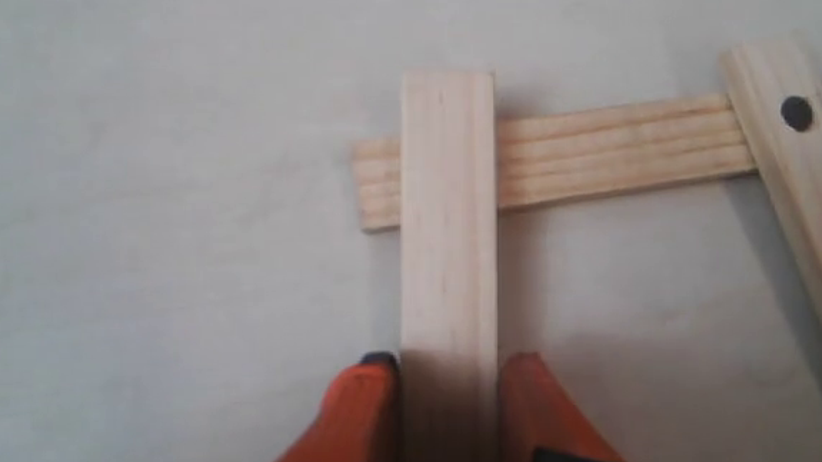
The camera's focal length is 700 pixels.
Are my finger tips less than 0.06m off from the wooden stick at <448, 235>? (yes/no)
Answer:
yes
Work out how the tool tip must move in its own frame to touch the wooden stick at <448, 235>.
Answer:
left by 0.001m; up by 0.026m; forward by 0.013m
